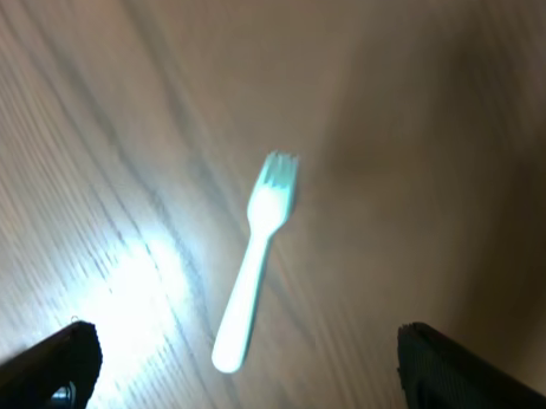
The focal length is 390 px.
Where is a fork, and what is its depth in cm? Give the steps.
Position in the image: (272, 196)
Endpoints: (223, 371), (285, 154)
Size in the image = sqrt((285 - 223)^2 + (371 - 154)^2) = 226 px
Real size: about 16.6 cm
Depth = focal length * real size / size in the image = 390 * 16.6 / 226 = 28.6 cm
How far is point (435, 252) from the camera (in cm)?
27.0
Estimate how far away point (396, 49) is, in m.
0.26
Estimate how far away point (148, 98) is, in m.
0.28
